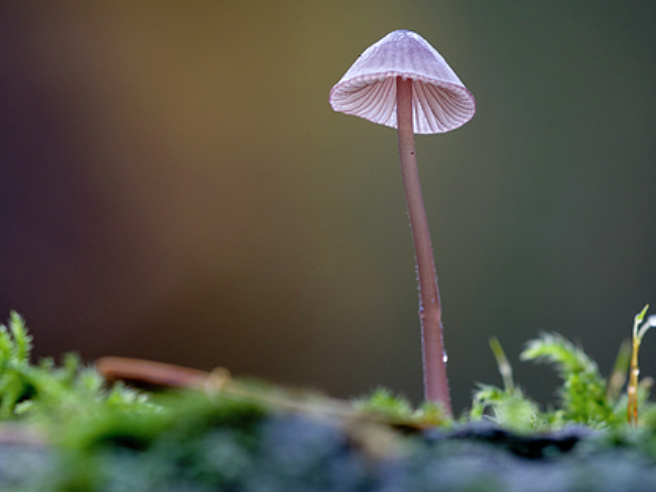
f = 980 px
1. distance camera the mushroom stem at (x=422, y=257)
3.7 in
2. how far is the mushroom stem at (x=422, y=257) from pixel (x=7, y=395) in real life
1.6 in
3. Estimate how far from the lens pixel (x=7, y=395) is.
2.9 in
4. For this image, determine the depth of pixel (x=203, y=412).
2.3 in
5. Depth of pixel (x=10, y=406) from the viewer?
2.8 in
6. Depth reading at pixel (x=255, y=422)?
2.3 in
7. If you stretched a string from pixel (x=203, y=412) straight to pixel (x=10, y=406), how long would it be?
0.8 in
